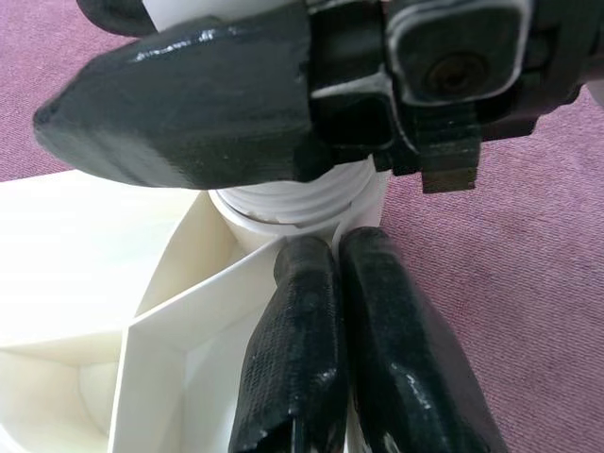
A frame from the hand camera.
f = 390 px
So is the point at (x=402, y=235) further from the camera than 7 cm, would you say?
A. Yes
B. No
A.
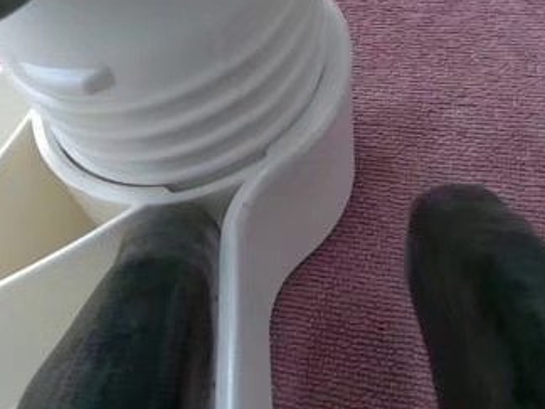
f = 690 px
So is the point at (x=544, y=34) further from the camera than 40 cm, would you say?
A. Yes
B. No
B.
